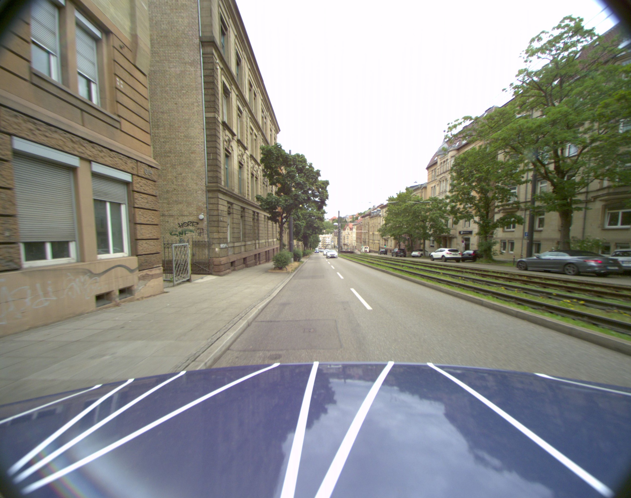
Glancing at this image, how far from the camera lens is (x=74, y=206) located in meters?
4.73

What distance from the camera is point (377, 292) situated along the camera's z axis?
27.4ft

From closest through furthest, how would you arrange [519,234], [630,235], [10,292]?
[10,292] → [630,235] → [519,234]

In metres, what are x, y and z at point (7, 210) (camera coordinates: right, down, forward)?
(-5.11, -0.67, 3.67)

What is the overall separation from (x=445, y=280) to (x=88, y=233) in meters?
12.8

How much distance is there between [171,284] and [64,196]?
5621mm

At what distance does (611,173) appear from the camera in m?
14.1

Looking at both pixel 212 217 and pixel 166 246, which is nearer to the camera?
pixel 166 246

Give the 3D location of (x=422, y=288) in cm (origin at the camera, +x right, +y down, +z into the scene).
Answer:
(407, 140, 852)

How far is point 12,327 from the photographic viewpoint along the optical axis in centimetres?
370

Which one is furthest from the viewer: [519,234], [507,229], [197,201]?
[507,229]

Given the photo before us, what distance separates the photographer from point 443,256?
25268 millimetres

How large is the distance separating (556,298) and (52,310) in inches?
501

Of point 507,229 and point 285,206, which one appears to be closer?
point 285,206

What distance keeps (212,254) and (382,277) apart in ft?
30.7

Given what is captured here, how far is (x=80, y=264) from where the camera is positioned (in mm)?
4833

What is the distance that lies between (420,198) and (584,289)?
36618mm

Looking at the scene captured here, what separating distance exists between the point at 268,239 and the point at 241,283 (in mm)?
13830

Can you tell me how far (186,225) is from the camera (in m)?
12.8

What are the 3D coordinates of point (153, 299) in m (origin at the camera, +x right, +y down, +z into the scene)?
(-5.06, 1.50, 6.87)

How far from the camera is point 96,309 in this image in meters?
5.26

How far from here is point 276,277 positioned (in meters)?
12.8

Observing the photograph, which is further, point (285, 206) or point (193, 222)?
point (285, 206)
